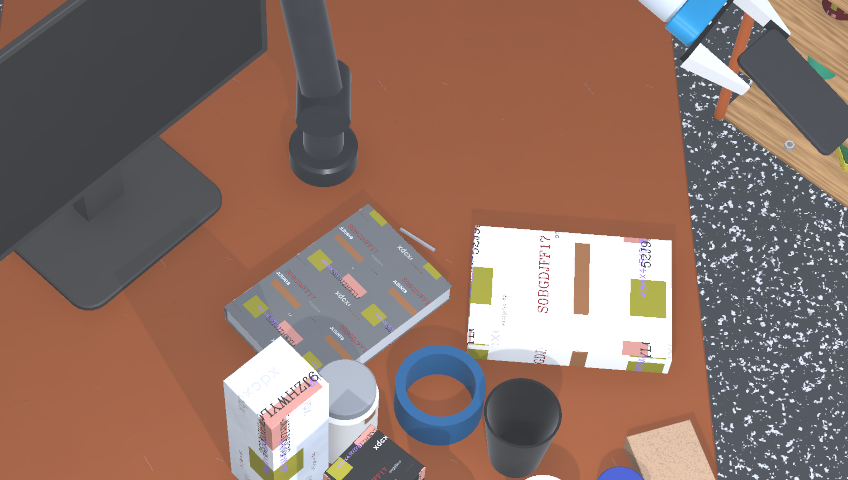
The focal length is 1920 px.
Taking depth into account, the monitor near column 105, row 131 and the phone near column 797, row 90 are 0.76 meters apart.
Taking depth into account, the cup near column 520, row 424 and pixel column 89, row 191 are 0.55 meters apart.
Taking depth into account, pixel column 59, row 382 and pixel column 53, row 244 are 0.17 meters apart.
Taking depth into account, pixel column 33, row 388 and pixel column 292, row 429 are 0.36 meters apart.
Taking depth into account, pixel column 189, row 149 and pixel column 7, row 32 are 0.28 meters apart.
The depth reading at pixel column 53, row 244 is 2.17 meters.
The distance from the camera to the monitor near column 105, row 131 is 2.07 meters.
